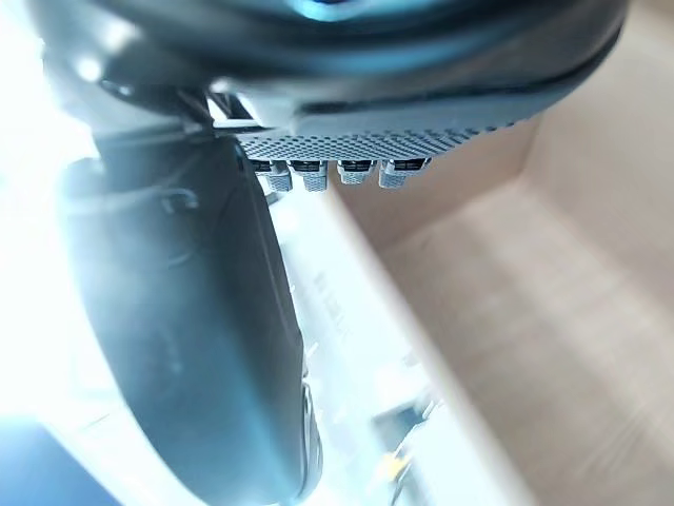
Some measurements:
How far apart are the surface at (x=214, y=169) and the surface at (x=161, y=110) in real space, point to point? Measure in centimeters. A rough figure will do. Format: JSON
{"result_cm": 1}
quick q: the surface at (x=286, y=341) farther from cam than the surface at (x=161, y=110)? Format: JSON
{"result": true}
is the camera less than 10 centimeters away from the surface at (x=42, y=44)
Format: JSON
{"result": true}
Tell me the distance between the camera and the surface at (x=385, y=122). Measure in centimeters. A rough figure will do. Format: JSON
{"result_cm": 6}
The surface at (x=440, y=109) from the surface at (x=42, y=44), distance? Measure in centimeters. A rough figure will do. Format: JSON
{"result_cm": 6}
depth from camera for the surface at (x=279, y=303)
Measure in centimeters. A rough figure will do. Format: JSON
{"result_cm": 7}
